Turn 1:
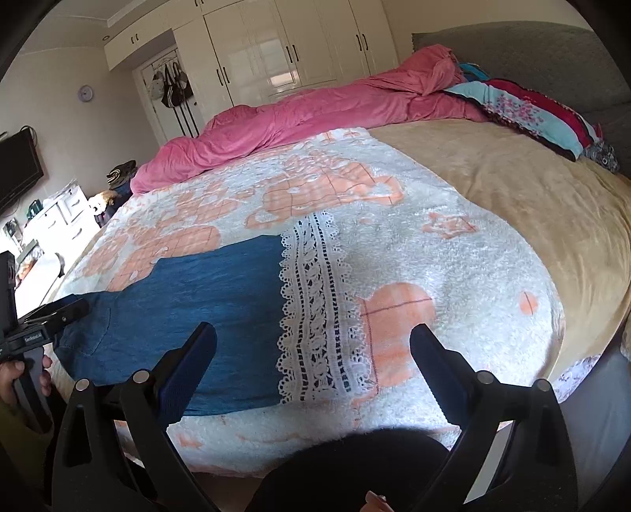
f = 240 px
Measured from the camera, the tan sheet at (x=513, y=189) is 27 centimeters away.
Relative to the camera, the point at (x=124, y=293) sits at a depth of 30 centimeters.
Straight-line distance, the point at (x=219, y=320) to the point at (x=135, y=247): 42 centimeters.
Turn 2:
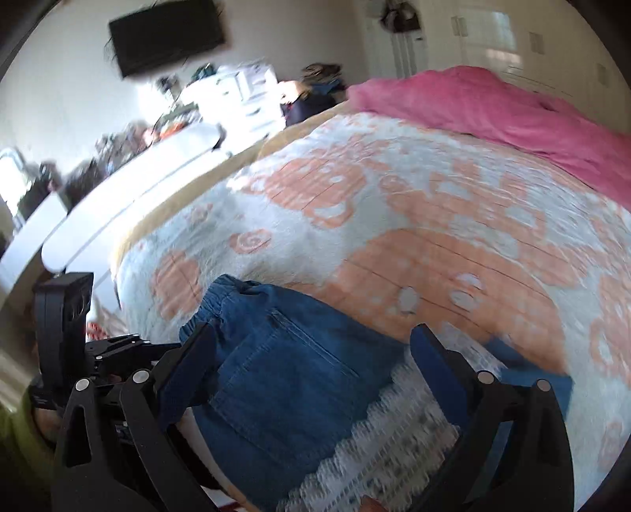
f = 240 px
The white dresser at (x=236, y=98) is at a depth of 119 centimeters.
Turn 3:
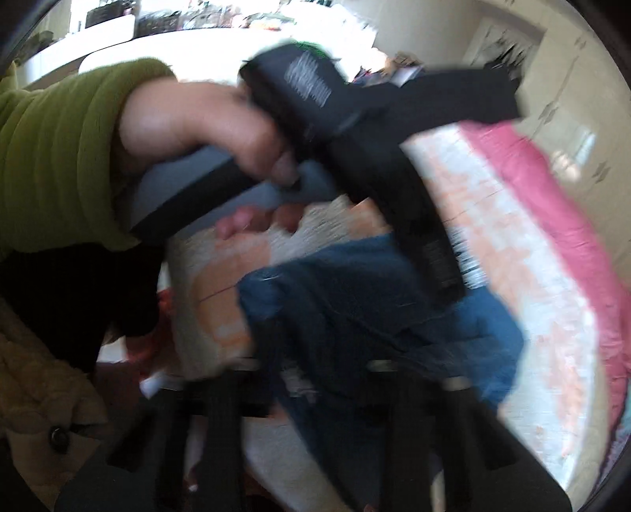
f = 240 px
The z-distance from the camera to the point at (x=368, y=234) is 22 centimeters.
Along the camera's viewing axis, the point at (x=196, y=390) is 7 centimeters out.
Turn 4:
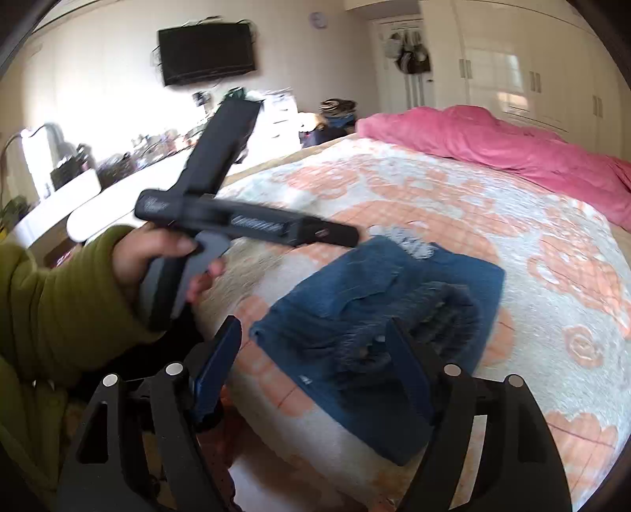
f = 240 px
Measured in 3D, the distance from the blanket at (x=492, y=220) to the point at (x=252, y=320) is 43 centimeters.
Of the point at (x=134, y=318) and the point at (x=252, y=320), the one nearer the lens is the point at (x=134, y=318).
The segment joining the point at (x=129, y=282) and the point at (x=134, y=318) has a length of 3 centimeters.
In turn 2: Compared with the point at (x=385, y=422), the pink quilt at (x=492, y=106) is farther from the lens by 30 centimeters.
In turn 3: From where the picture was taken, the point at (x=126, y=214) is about 10 centimeters away.
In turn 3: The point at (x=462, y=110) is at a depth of 7 centimeters.
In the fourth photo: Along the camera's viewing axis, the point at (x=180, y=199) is 14 centimeters out.
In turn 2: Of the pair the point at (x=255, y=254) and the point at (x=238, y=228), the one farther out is the point at (x=238, y=228).
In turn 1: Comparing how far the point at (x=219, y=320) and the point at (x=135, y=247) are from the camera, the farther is the point at (x=135, y=247).
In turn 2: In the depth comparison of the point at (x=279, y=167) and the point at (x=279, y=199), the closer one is the point at (x=279, y=199).
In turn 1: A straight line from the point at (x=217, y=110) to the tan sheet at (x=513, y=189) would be 291 centimeters long.
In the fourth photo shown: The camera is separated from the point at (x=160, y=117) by 118 centimeters.
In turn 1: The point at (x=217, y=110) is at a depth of 224 centimeters.
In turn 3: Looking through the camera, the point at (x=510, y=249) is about 32 centimeters away.
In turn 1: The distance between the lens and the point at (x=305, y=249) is 26 centimeters.
